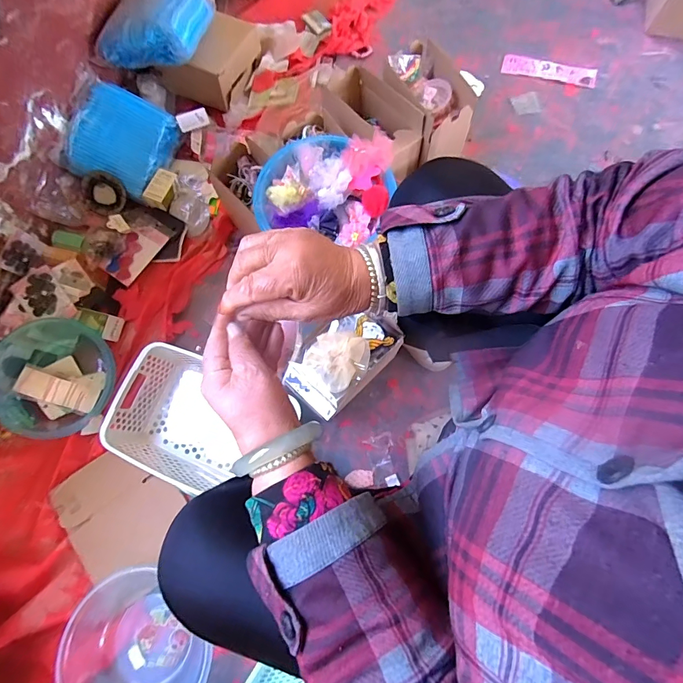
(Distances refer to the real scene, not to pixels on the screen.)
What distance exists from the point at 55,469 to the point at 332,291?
77.3cm

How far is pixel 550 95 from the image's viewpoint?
0.99 m

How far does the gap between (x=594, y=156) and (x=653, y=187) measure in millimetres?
870

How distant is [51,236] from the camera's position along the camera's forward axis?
0.89 meters

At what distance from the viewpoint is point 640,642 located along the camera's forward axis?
0.14m

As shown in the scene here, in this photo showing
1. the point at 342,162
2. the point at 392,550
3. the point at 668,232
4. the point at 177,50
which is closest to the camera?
the point at 668,232

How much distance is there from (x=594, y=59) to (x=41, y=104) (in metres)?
1.33

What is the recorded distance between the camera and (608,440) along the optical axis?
198mm

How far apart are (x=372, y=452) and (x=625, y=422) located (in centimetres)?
60.5

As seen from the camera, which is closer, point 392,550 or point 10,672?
point 392,550

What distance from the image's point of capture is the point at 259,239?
30.8 cm

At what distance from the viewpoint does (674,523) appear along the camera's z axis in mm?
140

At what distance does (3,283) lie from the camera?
0.81m

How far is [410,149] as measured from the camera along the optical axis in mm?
834

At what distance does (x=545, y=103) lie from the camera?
0.99 m

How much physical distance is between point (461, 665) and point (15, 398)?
2.971 feet

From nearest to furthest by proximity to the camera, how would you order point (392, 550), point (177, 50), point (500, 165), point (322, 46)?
1. point (392, 550)
2. point (177, 50)
3. point (500, 165)
4. point (322, 46)

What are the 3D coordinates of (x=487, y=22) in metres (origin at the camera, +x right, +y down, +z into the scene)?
(0.406, -0.889, 1.086)

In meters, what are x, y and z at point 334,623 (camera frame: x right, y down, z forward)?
(-0.005, 0.184, 0.253)

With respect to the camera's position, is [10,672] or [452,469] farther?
[10,672]

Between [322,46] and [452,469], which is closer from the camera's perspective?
[452,469]

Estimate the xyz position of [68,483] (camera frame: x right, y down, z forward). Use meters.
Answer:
(-0.526, 0.273, 0.751)

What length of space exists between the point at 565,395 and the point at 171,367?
668mm
